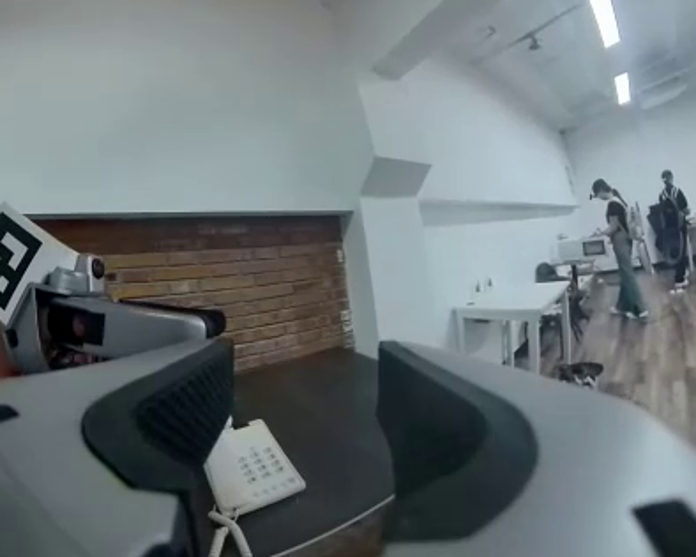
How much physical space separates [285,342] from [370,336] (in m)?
0.39

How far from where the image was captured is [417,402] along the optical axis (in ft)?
0.25

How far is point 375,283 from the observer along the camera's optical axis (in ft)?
4.10

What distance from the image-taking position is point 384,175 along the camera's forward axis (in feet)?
3.90

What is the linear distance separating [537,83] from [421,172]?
322.3 centimetres

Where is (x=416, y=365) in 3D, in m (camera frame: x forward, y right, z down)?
(0.078, 0.019, 0.025)

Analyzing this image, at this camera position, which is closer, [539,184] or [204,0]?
[204,0]

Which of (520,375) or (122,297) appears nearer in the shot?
(520,375)

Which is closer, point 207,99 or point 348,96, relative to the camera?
point 207,99

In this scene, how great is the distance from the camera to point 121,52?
0.59m

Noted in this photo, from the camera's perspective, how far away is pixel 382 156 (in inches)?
42.89

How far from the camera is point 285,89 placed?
1041 mm

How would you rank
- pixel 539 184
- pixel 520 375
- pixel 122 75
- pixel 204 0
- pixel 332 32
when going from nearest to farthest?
pixel 520 375 → pixel 122 75 → pixel 204 0 → pixel 332 32 → pixel 539 184

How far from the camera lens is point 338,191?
3.951ft

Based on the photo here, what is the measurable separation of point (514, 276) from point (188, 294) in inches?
107.76

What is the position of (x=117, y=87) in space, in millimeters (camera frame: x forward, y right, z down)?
(618, -883, -702)

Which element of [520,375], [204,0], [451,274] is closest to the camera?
[520,375]

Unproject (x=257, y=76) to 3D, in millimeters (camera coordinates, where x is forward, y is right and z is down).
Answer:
(956, -402, -923)

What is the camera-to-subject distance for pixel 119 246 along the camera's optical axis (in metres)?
0.80

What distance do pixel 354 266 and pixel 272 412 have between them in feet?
2.54

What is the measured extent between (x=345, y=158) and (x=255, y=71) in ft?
2.01

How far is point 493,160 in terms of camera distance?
215.6 cm

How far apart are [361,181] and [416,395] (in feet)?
3.90
